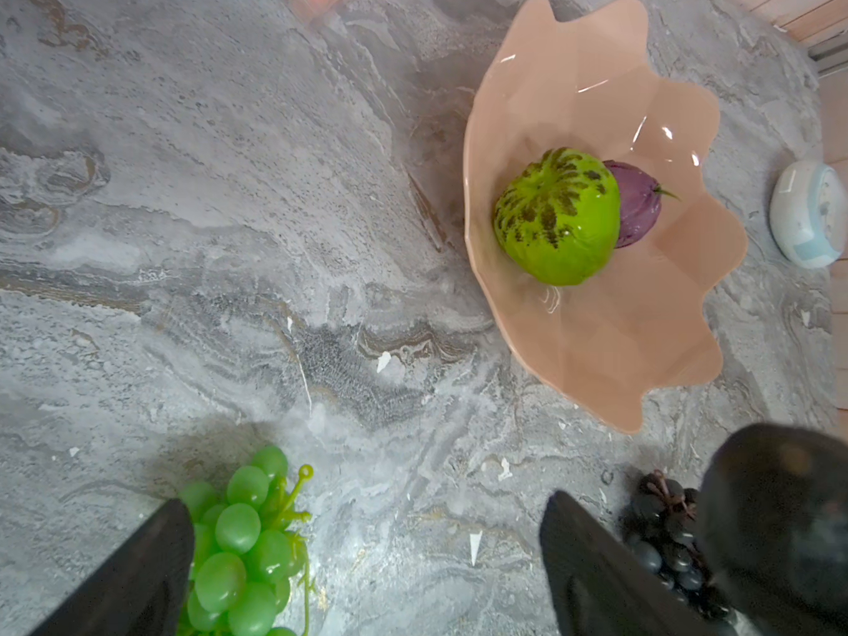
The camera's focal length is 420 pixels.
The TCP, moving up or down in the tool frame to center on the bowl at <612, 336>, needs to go 3 in down.
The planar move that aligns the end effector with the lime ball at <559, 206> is 4 in right and 1 in up.
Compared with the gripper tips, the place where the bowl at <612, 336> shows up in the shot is higher.
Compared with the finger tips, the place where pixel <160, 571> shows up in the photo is lower.
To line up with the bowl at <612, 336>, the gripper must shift right.
